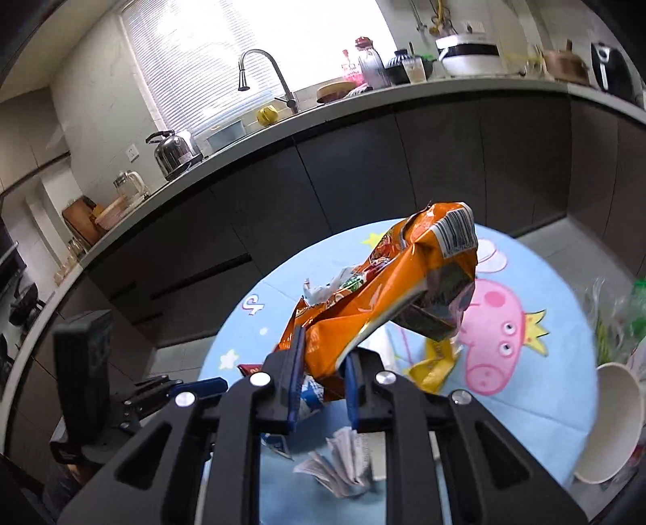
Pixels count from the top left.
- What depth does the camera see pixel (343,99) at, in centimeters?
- 68.6 centimeters
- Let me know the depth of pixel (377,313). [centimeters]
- 9.6 centimeters
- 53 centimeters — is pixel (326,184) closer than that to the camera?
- no
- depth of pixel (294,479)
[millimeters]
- 189 millimeters
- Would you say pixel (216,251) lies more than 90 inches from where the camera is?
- no
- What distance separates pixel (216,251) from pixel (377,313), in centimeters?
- 97.4 centimeters
